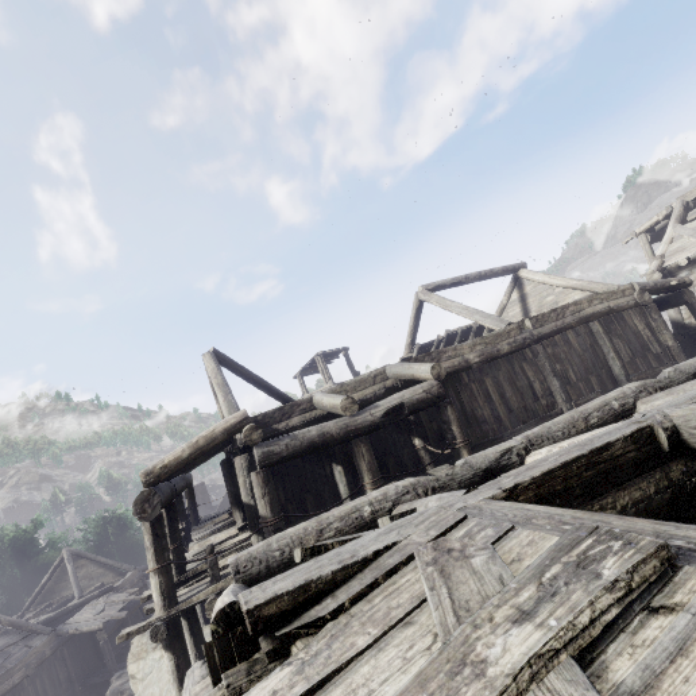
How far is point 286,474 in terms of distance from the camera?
1085 cm

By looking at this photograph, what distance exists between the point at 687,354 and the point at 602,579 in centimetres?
2192

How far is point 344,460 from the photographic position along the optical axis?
11.2 meters

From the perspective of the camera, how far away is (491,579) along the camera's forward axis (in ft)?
7.64

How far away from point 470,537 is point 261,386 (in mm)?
14718

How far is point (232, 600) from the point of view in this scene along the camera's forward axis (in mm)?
3047

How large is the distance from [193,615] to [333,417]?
5915 millimetres

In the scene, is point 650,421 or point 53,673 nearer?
point 650,421

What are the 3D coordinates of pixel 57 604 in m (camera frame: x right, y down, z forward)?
(-19.32, 17.16, 26.00)

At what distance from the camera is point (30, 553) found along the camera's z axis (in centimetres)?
3529

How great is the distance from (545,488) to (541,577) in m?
1.97

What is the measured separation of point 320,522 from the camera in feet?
17.2

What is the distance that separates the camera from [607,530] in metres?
2.14

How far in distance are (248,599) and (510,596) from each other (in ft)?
6.27

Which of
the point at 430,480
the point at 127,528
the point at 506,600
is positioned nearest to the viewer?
the point at 506,600

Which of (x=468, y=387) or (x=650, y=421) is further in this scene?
(x=468, y=387)

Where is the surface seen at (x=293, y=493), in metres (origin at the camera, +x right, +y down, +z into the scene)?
(-1.43, 3.79, 10.75)

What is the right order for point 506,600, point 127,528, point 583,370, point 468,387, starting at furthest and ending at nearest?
point 127,528 → point 583,370 → point 468,387 → point 506,600

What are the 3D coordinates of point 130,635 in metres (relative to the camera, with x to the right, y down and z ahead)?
(-3.94, 5.23, 7.13)

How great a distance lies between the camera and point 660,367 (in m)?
14.8

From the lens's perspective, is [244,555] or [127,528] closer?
[244,555]

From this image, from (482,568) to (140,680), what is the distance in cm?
1781

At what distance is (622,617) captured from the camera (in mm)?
1767
